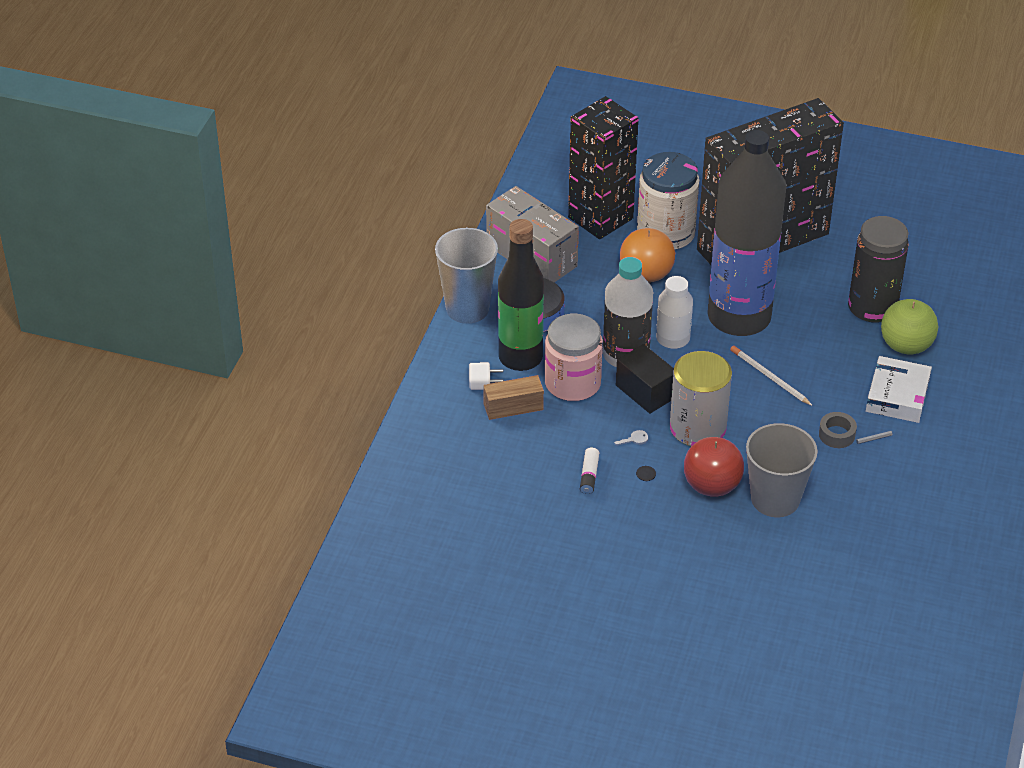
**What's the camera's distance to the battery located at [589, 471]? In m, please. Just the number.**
2.85

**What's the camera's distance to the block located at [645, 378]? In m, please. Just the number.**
2.93

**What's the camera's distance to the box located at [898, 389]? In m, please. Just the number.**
2.94

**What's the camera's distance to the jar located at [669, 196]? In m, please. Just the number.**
3.10

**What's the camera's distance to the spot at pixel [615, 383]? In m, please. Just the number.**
2.99

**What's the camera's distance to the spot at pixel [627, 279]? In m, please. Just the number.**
2.92

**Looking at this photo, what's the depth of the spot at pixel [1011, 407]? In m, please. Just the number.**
2.96

